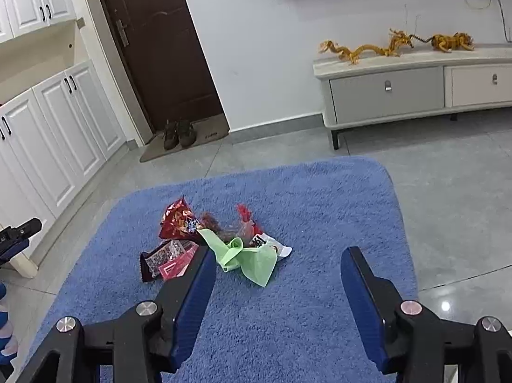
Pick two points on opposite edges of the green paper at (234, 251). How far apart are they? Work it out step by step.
Physical size ~ 4.3 cm
Edges: (227, 271), (240, 238)
Apparent size = sqrt((240 - 227)**2 + (271 - 238)**2) = 35 px
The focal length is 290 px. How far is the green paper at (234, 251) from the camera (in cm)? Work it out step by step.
Depth = focal length * physical size / apparent size = 290 * 4.3 / 35 = 35.6 cm
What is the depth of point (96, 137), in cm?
192.6
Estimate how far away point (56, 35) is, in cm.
160.9
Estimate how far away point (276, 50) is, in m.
1.455
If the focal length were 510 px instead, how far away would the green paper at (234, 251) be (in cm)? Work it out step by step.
Depth = focal length * physical size / apparent size = 510 * 4.3 / 35 = 62.7 cm
